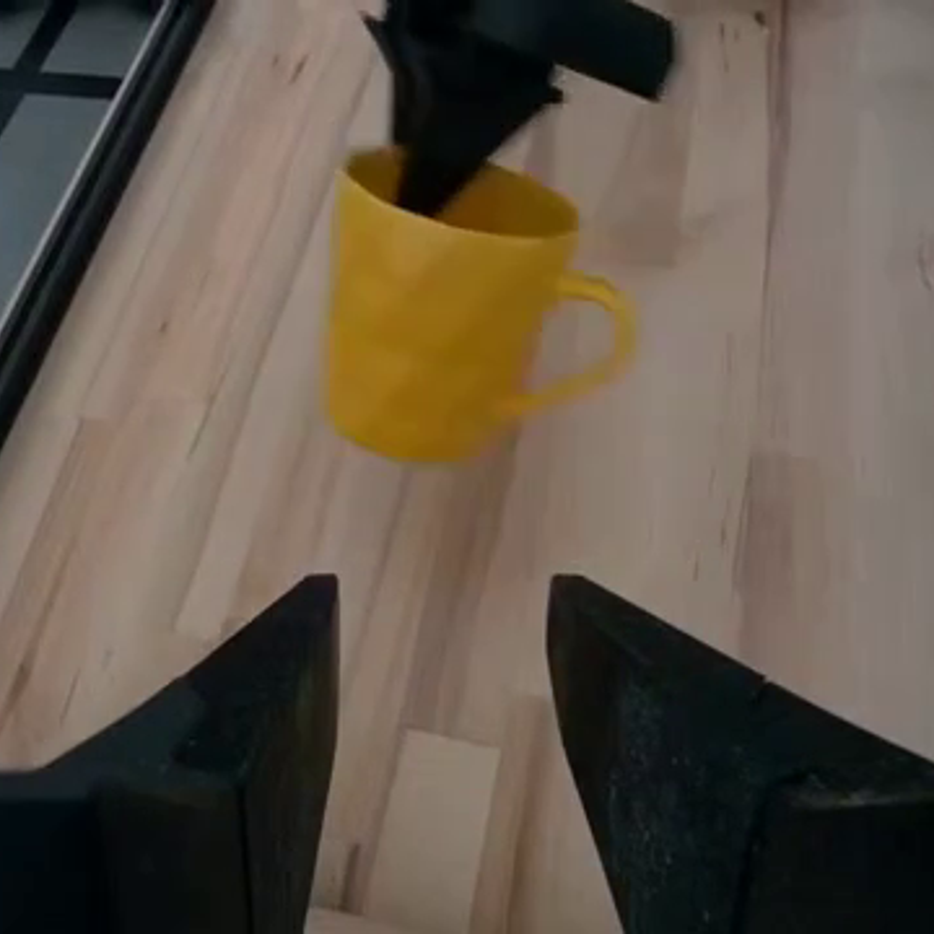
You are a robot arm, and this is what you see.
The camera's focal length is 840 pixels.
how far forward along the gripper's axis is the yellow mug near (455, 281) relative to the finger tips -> 6.9in
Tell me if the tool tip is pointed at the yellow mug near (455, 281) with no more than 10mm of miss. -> no
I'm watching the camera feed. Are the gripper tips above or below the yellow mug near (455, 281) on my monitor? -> below
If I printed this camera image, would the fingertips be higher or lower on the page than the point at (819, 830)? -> higher
